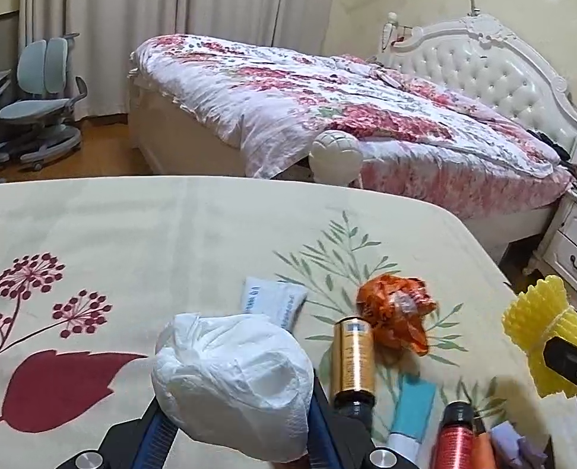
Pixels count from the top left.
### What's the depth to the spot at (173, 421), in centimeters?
It's about 9 cm away.

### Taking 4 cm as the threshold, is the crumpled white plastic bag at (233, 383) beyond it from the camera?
yes

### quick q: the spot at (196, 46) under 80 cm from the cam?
no

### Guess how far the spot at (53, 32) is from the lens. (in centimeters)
The spot at (53, 32) sits about 191 cm away.

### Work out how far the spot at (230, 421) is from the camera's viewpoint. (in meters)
About 0.08 m.

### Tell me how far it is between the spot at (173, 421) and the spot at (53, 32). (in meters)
Around 2.85 m, point to point.

